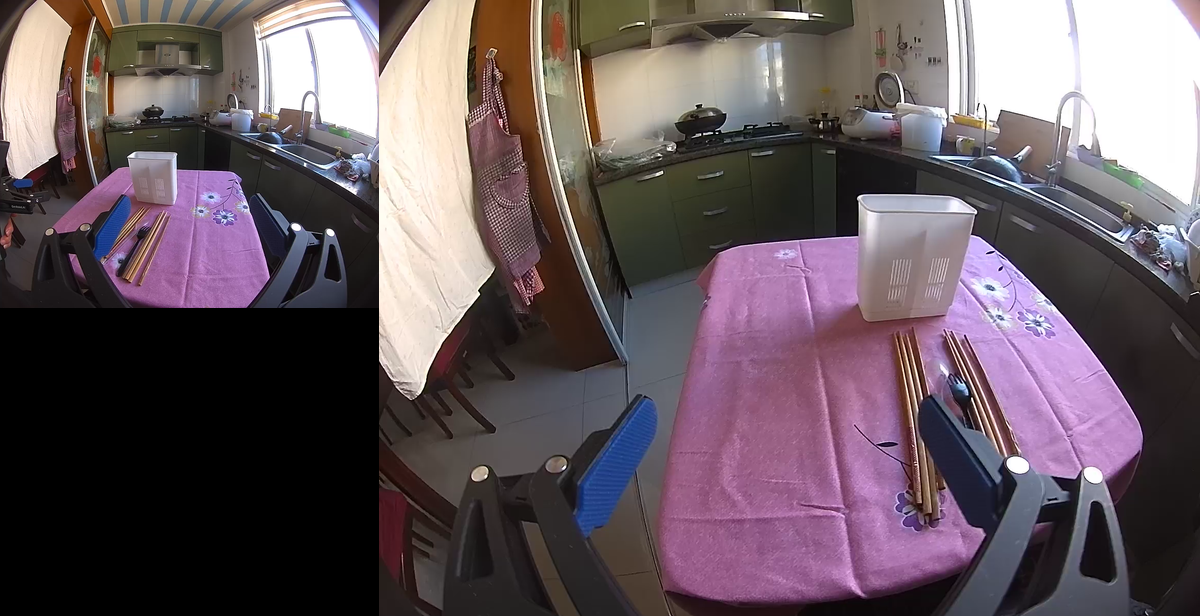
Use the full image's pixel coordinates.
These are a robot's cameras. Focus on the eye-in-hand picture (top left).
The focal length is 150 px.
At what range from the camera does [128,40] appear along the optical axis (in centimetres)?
147.5

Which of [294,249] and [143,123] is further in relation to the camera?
[143,123]

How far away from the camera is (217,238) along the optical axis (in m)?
0.311

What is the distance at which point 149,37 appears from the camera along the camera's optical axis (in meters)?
1.540

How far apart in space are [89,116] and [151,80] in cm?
127.2

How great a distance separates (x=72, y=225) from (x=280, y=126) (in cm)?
155.9

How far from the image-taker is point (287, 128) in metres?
1.004

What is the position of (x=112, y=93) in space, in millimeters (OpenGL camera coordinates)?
(-1233, 1019, -1974)

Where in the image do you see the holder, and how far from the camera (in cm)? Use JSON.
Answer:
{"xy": [154, 177], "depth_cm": 41.2}

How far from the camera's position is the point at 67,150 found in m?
1.056

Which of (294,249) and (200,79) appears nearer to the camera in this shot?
(294,249)

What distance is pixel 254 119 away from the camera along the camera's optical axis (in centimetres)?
159.8

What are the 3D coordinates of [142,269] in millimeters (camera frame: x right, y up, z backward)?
(-93, -232, -220)

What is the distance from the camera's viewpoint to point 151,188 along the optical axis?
0.426m

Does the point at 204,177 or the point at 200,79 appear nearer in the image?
the point at 204,177

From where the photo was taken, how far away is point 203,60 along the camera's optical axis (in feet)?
6.082

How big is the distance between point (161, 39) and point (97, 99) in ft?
4.097

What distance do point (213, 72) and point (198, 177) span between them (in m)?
2.143
